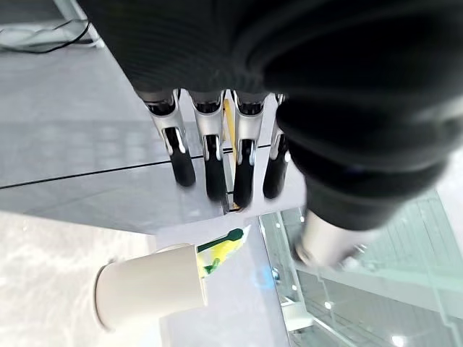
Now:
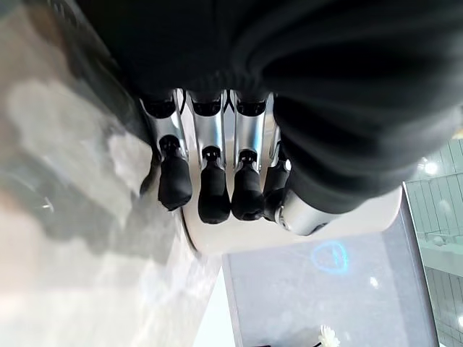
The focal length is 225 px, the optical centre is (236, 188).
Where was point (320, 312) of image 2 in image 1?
[233, 331]
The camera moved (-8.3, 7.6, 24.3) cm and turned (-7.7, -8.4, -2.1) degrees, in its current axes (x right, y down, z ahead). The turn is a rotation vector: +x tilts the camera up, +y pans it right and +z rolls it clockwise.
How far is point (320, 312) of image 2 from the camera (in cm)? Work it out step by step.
In image 1: (233, 331)
Lens distortion: small
With the camera's turn undone = (233, 331) rotated by (7.7, 8.4, 2.1) degrees = (261, 293)
Parallax in x = 261 - 320 = -59 px
Pixels from centre = 261 - 236 = 25 px
Depth = (focal length * move right - pixels from centre * move ahead) / parallax = (225 * (-8.3) - 25 * 24.3) / (-59) = (-1867.5 - 607.5) / (-59) = -2475 / (-59) = 41.9 cm
